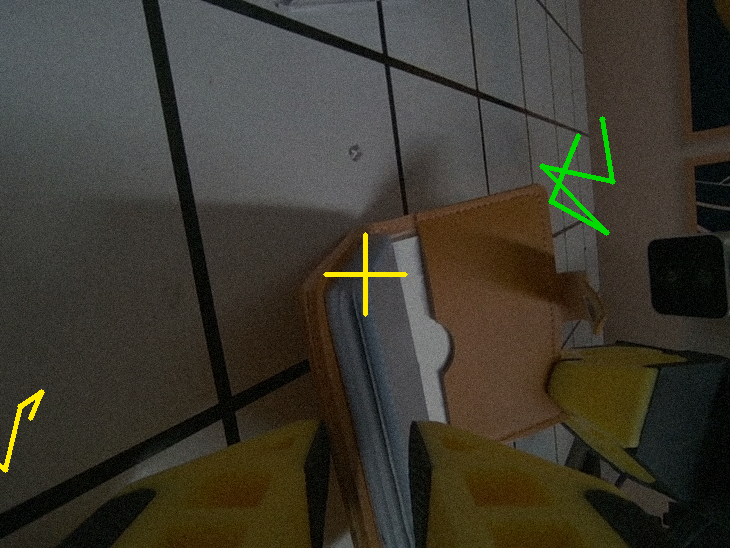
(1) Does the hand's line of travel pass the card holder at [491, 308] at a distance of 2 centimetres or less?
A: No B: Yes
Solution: A
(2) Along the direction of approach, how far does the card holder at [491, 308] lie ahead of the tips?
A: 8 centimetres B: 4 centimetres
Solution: A
